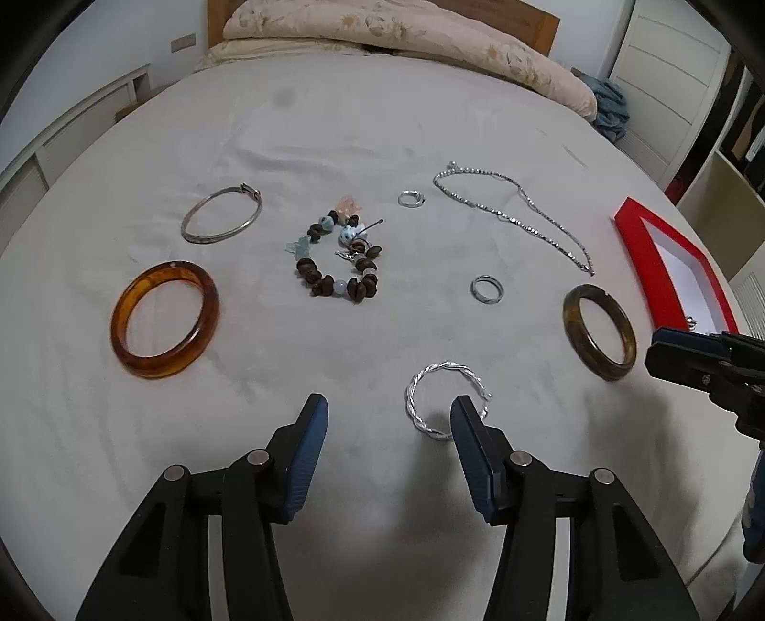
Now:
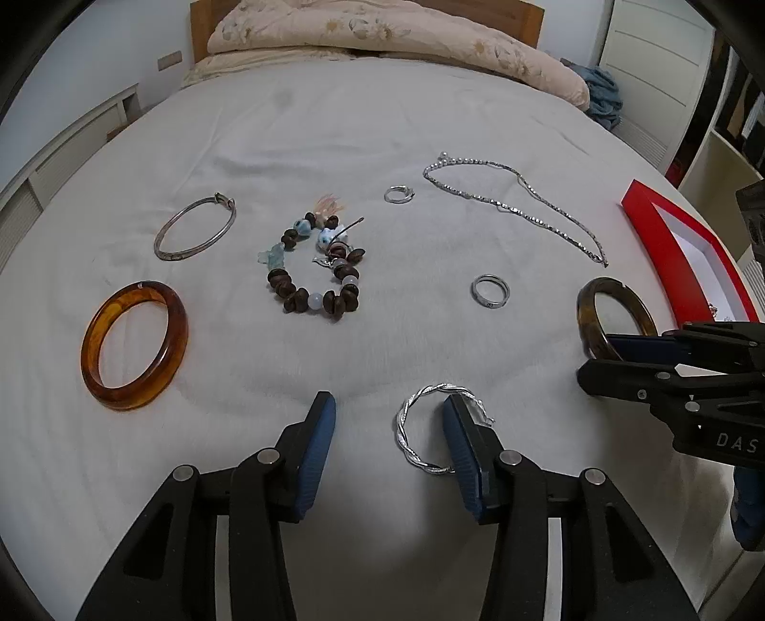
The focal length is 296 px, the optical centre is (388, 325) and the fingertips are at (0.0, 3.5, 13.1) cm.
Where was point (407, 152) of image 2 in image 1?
[419, 159]
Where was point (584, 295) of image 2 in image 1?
[570, 298]
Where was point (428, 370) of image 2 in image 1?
[433, 348]
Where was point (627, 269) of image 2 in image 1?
[611, 278]
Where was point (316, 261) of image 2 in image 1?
[338, 254]
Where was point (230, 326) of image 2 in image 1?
[261, 306]
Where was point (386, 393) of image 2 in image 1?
[398, 366]
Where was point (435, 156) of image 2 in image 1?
[444, 165]
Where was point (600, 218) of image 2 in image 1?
[591, 231]
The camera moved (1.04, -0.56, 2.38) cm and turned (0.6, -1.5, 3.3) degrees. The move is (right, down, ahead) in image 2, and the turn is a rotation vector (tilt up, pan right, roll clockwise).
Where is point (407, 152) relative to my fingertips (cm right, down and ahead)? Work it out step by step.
Match in image 1: (419, 159)
Lens distortion: significant, but it mostly cancels in the depth
Without the rotation = (419, 159) rotated by (-0.6, 1.5, -3.3) degrees = (417, 161)
Shift in x = 417 - 407 = 10 px
Pixels from centre = 417 - 388 = 29 px
Depth = (focal length · move right - pixels from centre · move ahead) / shift = (296 · 1.04 - 29 · 2.38) / 10 = (307.84 - 69.02) / 10 = 238.82 / 10 = 23.9 cm
Right of the camera ≈ 1.7 cm
Down from the camera ≈ -16.0 cm
From the fingertips = (right, down, depth) - fingertips = (1.7, -16.0, 23.9) - (0.0, 3.5, 13.1) = (1.7, -19.5, 10.8) cm
Is that point where the fingertips would close? no
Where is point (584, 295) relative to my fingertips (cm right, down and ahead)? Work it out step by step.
Match in image 1: (570, 298)
Lens distortion: too large to triangulate
Depth by eye ≈ 15.3 cm
Right of the camera ≈ 12.0 cm
Down from the camera ≈ -1.8 cm
From the fingertips = (right, down, depth) - fingertips = (12.0, -1.8, 15.3) - (0.0, 3.5, 13.1) = (12.0, -5.3, 2.2) cm
Is that point where the fingertips would close? no
